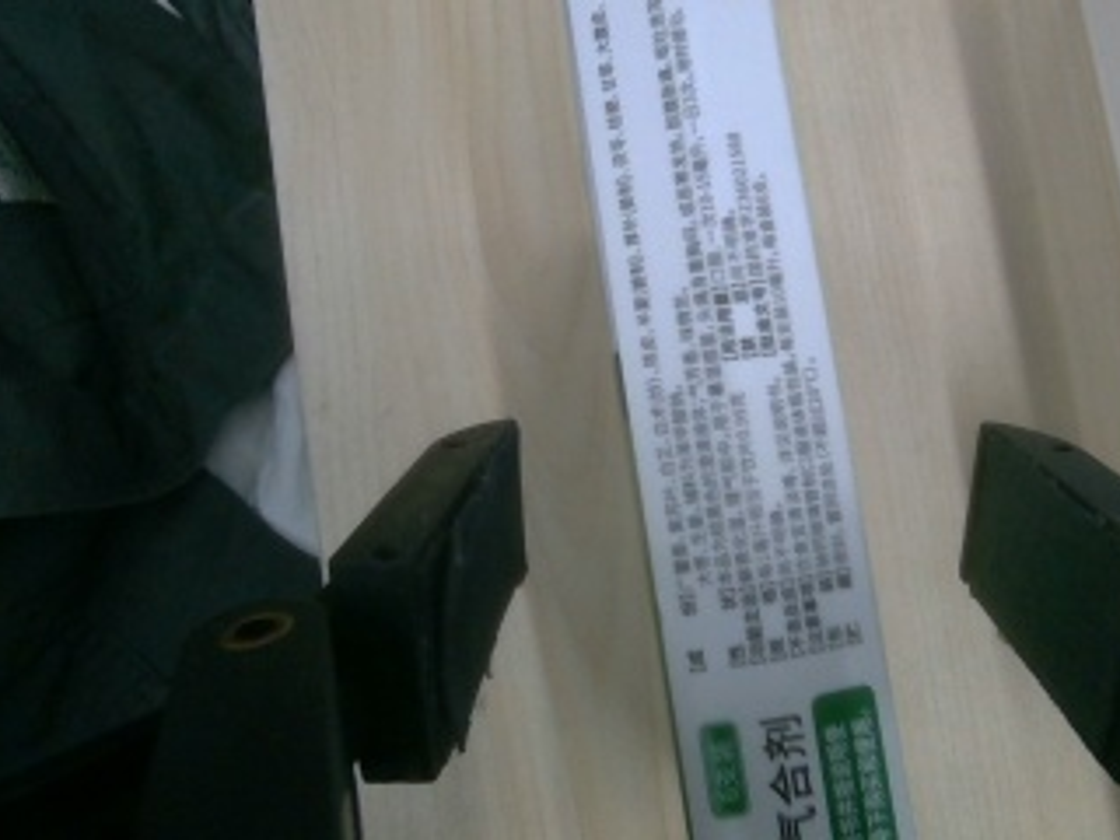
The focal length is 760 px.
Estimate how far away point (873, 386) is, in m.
0.19
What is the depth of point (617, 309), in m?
0.10
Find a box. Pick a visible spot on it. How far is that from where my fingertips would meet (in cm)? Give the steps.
Where the fingertips would meet: at (734, 464), depth ≈ 11.2 cm
Box: at (729, 383), depth ≈ 9.4 cm
Forward = object depth − fingertip depth = 9.4 − 11.2 = -1.8 cm
Right of the fingertips ≈ -0.2 cm
Down from the fingertips ≈ -1.1 cm
Distance = √(forward² + right² + down²) = √((-1.8)² + (-0.2)² + (-1.1)²) = 2.1 cm
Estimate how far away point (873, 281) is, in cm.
19.4
